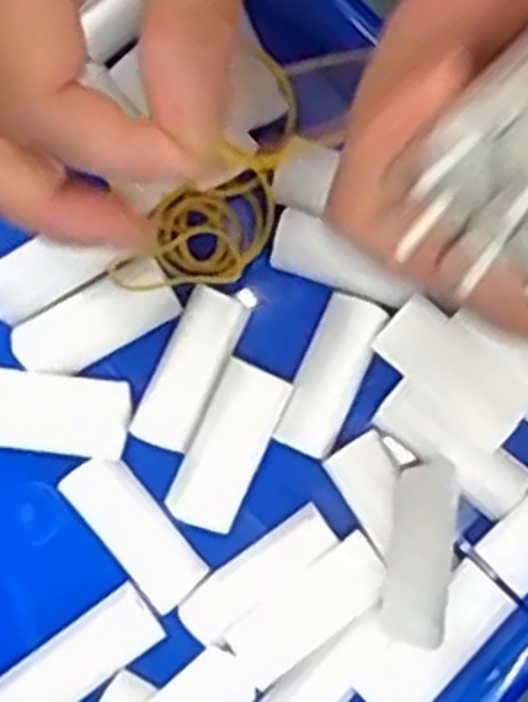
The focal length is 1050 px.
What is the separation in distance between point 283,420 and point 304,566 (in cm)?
4.0

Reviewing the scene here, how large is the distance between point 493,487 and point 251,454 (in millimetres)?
68

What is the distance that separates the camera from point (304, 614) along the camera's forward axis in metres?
0.288

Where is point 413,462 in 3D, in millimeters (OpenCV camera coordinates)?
(42, 31, 292)

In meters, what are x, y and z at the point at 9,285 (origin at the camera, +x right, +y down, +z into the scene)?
(-0.070, -0.019, 0.301)

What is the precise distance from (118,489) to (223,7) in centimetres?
14.3

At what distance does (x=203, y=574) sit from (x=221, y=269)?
0.086 meters

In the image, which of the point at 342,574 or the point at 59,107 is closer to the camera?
the point at 59,107

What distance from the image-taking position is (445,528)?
0.282 metres

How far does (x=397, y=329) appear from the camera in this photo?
0.977 feet

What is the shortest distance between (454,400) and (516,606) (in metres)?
0.056

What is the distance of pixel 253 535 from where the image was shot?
0.304 metres

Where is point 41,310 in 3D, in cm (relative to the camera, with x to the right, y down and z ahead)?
(-6.2, -1.2, 30.6)

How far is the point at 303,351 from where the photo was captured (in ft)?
0.995

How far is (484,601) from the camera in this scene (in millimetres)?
284

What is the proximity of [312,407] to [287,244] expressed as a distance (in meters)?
0.047

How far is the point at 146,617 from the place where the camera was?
0.299 m

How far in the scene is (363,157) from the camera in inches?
7.75

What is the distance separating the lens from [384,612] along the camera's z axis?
0.279 m
